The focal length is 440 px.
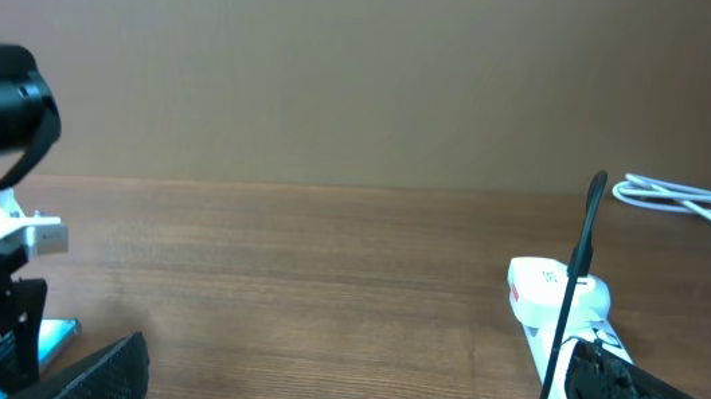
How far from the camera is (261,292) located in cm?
41.5

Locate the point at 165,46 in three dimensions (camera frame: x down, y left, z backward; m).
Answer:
(-0.203, 0.251, -0.577)

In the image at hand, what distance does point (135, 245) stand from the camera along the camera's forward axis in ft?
1.61

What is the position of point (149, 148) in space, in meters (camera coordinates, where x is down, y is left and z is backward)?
(-0.075, 0.304, -0.645)

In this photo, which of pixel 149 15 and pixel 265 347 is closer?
pixel 265 347

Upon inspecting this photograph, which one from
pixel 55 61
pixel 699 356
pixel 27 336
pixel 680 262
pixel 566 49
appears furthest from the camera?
pixel 55 61

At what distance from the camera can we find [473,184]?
2.049 ft

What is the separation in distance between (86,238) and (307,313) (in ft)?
0.98

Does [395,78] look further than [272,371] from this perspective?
Yes

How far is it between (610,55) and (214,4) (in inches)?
19.65

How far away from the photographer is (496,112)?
1.894 ft

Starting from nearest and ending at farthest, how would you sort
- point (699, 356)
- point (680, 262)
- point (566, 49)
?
point (699, 356) → point (680, 262) → point (566, 49)

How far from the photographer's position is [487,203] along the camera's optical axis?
1.923ft

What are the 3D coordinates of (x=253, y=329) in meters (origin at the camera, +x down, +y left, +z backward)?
(0.110, 0.086, -0.368)

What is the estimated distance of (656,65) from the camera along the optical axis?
534 mm

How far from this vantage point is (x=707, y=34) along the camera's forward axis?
0.51 meters

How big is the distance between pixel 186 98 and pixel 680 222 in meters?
0.67

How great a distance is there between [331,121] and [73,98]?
0.37 metres

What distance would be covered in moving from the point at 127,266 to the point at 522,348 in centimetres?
38.9

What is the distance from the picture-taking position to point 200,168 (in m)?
0.65

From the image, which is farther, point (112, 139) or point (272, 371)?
point (112, 139)

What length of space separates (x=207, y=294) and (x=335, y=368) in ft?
0.50

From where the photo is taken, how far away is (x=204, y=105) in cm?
60.8
